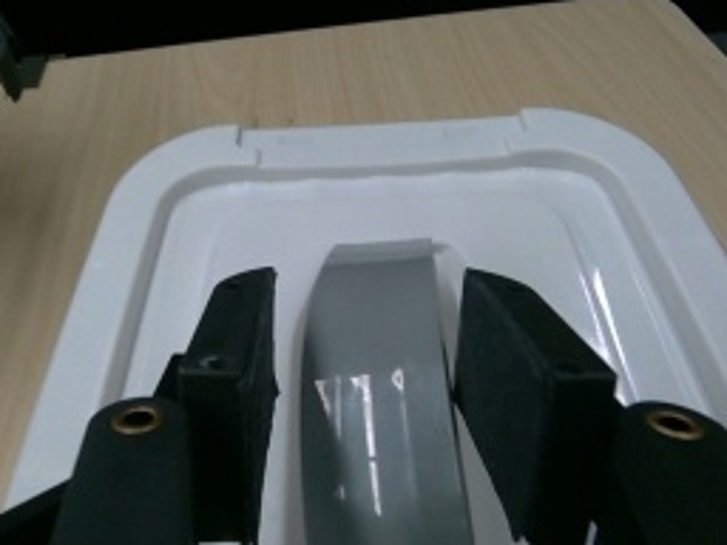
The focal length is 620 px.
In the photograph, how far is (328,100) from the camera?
438mm

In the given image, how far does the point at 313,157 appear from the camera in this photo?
7.87 inches

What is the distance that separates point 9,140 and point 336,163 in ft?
1.075

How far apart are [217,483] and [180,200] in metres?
0.137

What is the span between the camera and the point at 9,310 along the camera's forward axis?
319 millimetres

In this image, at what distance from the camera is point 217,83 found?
453mm

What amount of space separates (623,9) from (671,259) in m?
0.416

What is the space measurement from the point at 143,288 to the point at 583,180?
138 mm

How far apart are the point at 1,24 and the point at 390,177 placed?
0.547 feet

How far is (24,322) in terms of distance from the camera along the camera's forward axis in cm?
31.4

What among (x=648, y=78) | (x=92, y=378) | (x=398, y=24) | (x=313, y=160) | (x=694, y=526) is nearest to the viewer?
(x=694, y=526)

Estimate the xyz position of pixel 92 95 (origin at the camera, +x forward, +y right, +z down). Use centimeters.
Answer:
(44.7, -20.4, -13.4)

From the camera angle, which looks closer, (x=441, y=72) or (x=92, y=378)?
(x=92, y=378)

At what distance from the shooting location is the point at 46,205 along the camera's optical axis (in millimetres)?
371

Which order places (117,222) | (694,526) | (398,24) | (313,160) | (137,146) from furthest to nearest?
(398,24), (137,146), (313,160), (117,222), (694,526)

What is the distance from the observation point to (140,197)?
0.183m

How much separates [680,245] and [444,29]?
0.369 metres

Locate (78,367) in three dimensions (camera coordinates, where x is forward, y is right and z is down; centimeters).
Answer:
(14.2, -6.9, 2.3)

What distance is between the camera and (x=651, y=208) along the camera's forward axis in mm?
185

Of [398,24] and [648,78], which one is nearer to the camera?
[648,78]

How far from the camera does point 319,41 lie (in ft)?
1.607

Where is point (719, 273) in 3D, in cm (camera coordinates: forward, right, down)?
(17.3, 9.4, 0.0)

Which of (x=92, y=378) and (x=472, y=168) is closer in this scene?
(x=92, y=378)
